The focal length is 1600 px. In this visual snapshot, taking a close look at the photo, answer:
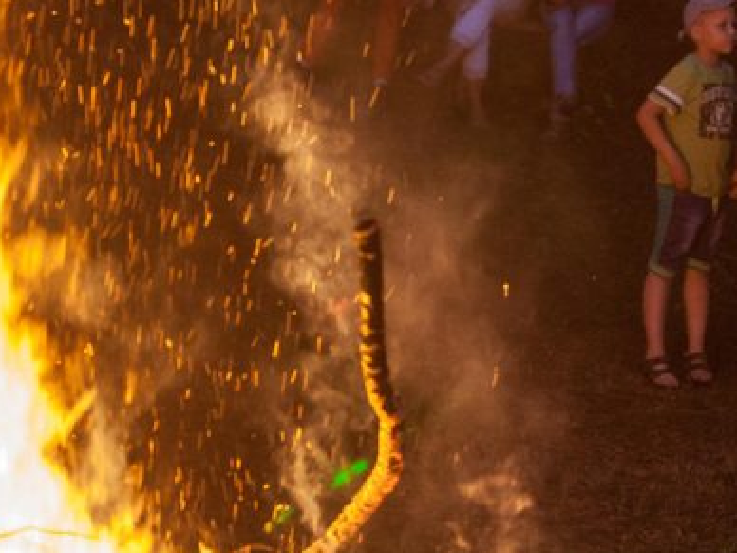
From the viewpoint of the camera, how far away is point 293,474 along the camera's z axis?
22.5 ft

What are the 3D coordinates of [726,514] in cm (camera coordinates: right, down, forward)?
(150, 99, 699)

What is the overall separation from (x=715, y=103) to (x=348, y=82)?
15.8ft

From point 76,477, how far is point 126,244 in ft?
10.7

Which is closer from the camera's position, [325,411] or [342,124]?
[325,411]

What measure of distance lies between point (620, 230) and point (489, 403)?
11.1ft

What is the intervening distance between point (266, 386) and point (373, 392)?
431 cm

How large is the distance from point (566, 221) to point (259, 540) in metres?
5.48

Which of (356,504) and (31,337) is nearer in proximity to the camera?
(356,504)

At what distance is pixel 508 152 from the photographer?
39.3 ft

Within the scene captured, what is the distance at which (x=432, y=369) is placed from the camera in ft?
27.6

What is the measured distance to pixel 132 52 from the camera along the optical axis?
12.9 m

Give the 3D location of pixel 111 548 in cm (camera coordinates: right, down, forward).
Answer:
(-79, 83, 491)

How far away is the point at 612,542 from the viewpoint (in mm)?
6521

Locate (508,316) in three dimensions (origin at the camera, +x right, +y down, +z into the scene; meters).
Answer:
(0.80, 0.23, 9.41)

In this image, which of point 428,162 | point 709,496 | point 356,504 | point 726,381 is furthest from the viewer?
point 428,162

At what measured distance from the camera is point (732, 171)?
326 inches

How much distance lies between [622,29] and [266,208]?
461 cm

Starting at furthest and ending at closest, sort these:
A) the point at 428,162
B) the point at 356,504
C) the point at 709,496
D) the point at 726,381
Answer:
the point at 428,162, the point at 726,381, the point at 709,496, the point at 356,504

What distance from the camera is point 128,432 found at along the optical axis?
700cm

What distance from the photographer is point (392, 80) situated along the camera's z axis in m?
12.6

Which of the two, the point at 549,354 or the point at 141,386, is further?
the point at 549,354

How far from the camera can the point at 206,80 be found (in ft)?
41.8
